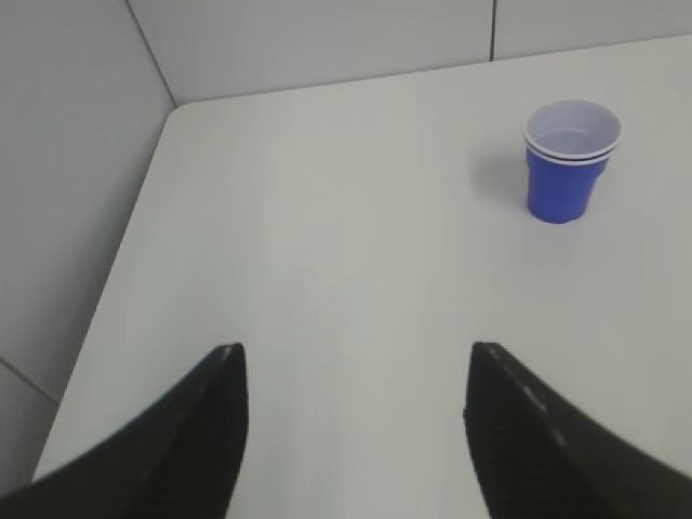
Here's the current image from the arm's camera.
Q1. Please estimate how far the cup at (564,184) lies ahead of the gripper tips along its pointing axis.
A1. 32 cm

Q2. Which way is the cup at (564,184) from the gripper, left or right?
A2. right

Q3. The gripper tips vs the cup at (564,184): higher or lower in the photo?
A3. lower

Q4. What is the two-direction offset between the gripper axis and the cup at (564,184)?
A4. right 17 cm, down 4 cm

